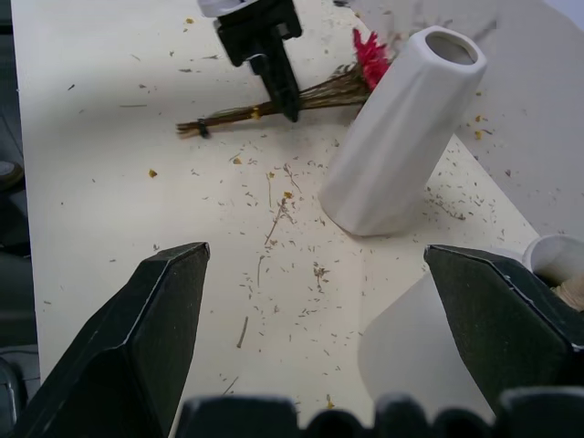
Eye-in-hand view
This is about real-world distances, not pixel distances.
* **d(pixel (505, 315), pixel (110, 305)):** 7.5 centimeters
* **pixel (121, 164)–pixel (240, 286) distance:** 13.6 centimeters
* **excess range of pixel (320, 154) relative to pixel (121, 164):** 4.7 centimeters
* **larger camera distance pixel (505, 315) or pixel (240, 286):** Pixel (240, 286)
